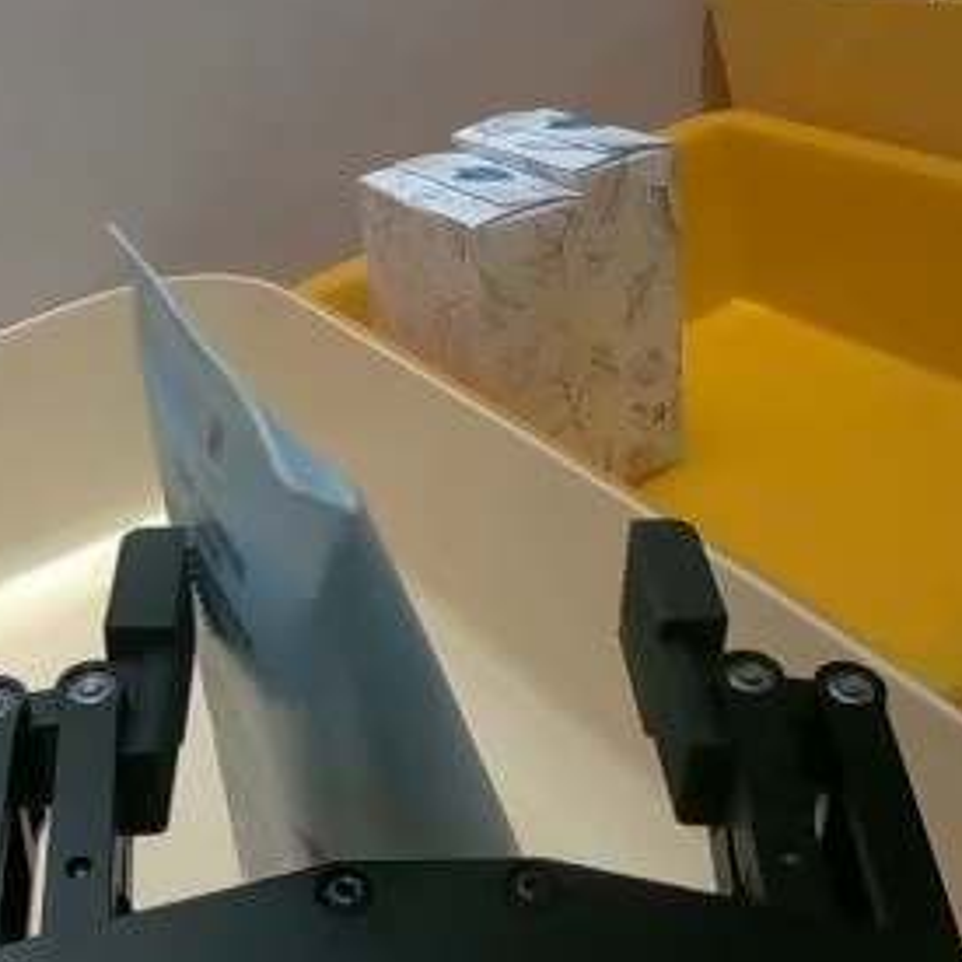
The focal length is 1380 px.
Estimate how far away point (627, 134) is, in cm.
37.3
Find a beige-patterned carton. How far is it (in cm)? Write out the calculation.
Position in the image: (620, 372)
Endpoints: (549, 109), (681, 441)
Apparent size = sqrt((681 - 549)**2 + (441 - 109)**2) = 357 px
True size ~ 10.3 cm
Depth = focal length * true size / apparent size = 1380 * 10.3 / 357 = 39.8 cm
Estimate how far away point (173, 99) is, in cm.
41.6
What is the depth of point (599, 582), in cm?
28.3
